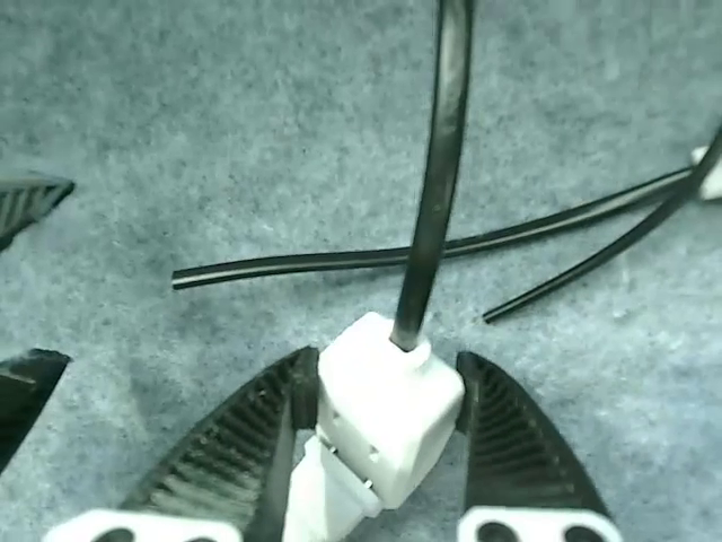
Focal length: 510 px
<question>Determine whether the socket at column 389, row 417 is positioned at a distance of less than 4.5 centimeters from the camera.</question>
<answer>No</answer>
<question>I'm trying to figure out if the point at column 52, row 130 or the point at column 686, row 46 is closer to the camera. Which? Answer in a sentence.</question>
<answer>Between the point at column 686, row 46 and the point at column 52, row 130, the nearer to the camera turns out to be the point at column 686, row 46.</answer>
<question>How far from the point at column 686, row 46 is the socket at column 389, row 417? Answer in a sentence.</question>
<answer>Going straight from the socket at column 389, row 417 to the point at column 686, row 46 covers 10.6 centimeters.</answer>
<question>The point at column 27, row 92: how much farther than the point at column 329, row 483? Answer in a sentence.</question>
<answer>The point at column 27, row 92 sits deeper in the scene than the point at column 329, row 483, by 3.0 centimeters.</answer>
